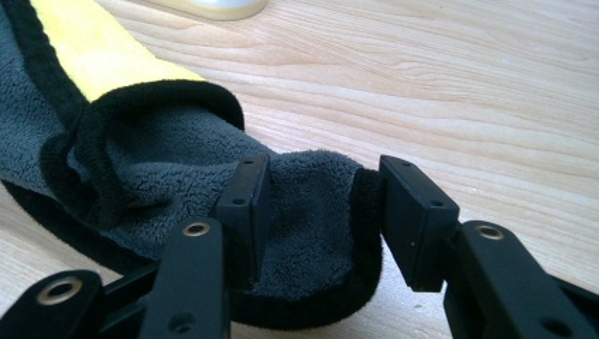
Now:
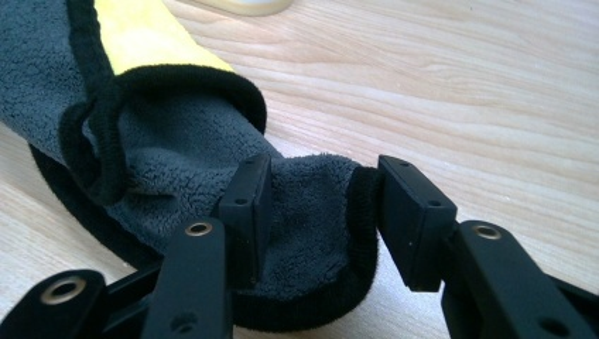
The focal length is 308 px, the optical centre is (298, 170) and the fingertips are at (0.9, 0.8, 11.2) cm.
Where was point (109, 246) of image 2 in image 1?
[88, 254]
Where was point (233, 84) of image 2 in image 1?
[209, 92]
